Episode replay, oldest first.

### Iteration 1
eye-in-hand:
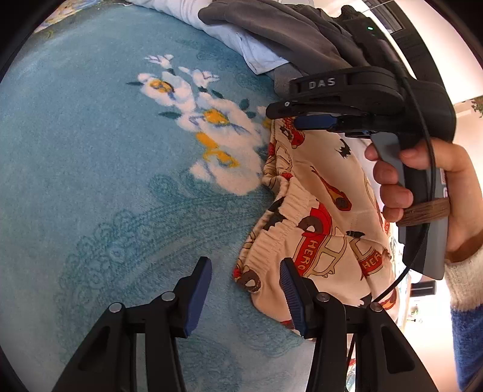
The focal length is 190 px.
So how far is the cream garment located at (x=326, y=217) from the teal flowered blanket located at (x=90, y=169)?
18.5 centimeters


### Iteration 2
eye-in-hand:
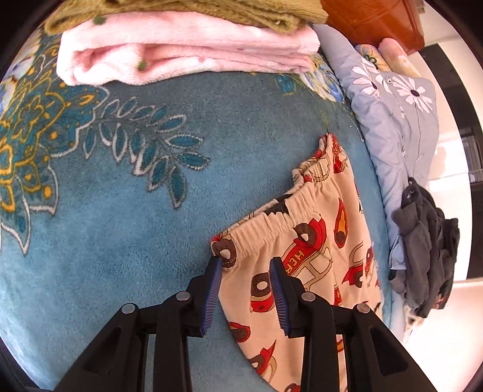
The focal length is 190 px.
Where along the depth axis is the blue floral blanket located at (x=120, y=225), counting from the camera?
9.7 centimeters

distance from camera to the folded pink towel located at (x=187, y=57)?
11.8 centimeters

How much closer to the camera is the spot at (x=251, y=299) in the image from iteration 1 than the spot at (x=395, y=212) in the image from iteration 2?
16.7 centimeters

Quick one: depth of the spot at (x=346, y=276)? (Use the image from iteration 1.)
14.7 centimeters

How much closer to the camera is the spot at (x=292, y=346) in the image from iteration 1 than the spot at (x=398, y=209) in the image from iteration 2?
15.4 centimeters

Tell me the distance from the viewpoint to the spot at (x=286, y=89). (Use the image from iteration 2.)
20.5 centimeters

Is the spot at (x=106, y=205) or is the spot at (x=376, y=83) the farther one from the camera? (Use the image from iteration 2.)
The spot at (x=376, y=83)

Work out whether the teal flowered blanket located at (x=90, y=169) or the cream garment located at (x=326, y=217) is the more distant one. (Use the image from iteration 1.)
The cream garment

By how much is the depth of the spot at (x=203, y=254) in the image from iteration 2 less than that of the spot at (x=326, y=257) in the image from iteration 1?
2.1 centimeters

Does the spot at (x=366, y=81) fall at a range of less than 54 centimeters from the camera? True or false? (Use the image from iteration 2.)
True

